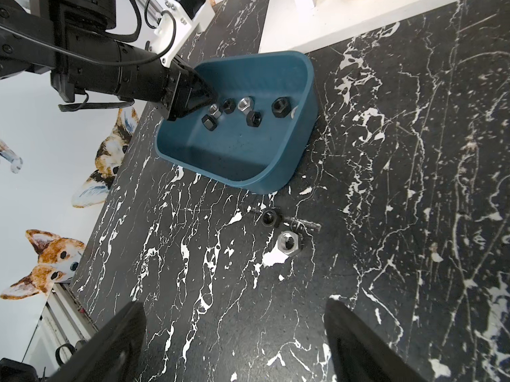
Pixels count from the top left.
Pick the one closer to the gripper's fingertips: the gripped nut @ (209, 121) or the silver nut @ (288, 245)? -> The silver nut.
Is the black nut @ (281, 107) too far for the gripper's fingertips, given they can travel 20 centimeters at most? (Y/N) -> Y.
